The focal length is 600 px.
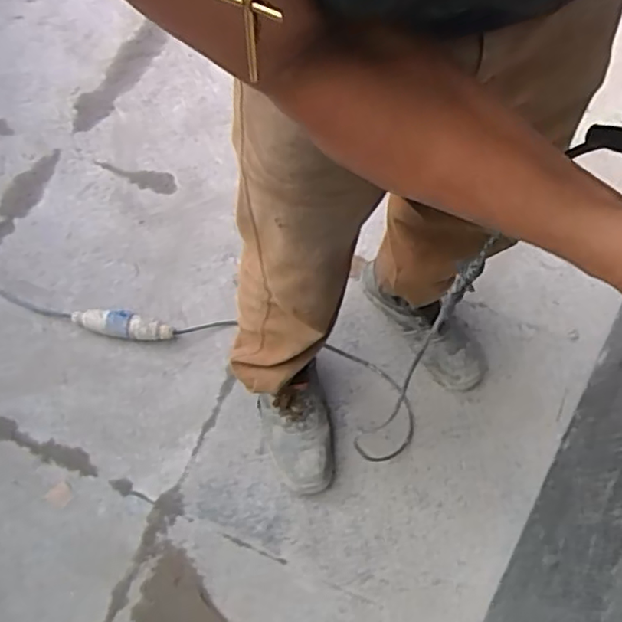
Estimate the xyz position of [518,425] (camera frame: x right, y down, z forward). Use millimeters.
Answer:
(384, 212, 1099)

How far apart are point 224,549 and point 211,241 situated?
600mm

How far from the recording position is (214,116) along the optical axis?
4.579 ft

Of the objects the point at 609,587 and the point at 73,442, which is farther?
the point at 73,442

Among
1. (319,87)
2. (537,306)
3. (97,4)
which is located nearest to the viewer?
(319,87)

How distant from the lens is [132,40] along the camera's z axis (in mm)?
1459

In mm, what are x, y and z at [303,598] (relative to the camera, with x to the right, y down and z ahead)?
(-12, 477, 987)

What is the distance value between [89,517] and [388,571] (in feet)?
1.73

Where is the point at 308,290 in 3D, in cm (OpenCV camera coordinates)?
(-0.3, -2.4, 69.4)

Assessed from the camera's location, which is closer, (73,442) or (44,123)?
(73,442)

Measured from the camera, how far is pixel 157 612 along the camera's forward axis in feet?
3.21

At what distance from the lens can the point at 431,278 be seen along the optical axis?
880 millimetres

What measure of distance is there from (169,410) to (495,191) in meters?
0.90

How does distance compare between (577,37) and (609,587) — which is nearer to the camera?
(577,37)

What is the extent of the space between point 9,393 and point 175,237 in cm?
43.5

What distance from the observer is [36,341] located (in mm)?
1151

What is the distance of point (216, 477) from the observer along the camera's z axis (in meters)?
1.04

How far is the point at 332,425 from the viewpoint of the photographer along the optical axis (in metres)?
1.09

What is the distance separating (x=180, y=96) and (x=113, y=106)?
0.505 feet

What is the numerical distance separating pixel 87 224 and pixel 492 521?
98.0 centimetres

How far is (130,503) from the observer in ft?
3.44

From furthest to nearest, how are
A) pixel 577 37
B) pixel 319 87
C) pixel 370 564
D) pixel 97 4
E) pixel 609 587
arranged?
pixel 97 4 → pixel 370 564 → pixel 609 587 → pixel 577 37 → pixel 319 87

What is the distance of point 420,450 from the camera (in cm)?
106.9
